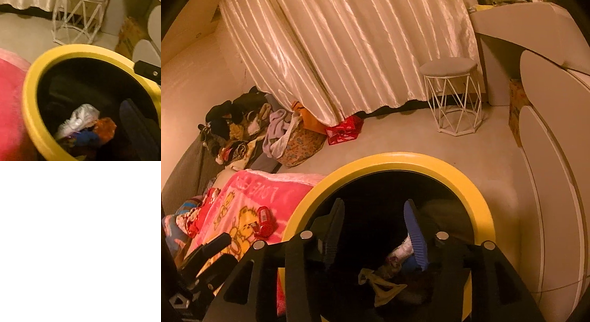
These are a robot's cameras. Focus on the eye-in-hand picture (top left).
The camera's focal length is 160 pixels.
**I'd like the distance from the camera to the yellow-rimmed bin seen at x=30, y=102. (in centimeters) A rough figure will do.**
It's roughly 20 cm from the lens.

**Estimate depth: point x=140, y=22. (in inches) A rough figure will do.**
About 45 in from the camera.

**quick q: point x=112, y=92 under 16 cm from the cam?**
No

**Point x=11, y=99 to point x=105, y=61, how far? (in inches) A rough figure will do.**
Roughly 8 in in a straight line.

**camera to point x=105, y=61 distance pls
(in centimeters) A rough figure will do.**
About 36 cm.

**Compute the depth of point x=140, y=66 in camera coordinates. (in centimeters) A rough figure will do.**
Estimated at 21 cm.

